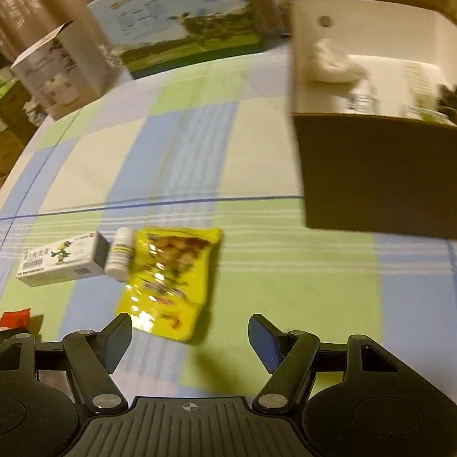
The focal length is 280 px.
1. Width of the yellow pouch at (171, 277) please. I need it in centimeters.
About 7.8 centimeters.
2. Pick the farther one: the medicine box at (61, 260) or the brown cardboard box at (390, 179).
The medicine box, I'd say.
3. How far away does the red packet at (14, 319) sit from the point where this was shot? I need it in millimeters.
Approximately 260 millimeters.
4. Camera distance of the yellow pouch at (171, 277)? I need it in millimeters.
Looks like 236 millimeters.
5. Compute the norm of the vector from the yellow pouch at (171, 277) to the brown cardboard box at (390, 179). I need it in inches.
~7.2 inches
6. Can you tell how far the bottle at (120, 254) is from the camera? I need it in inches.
10.1 inches, roughly.
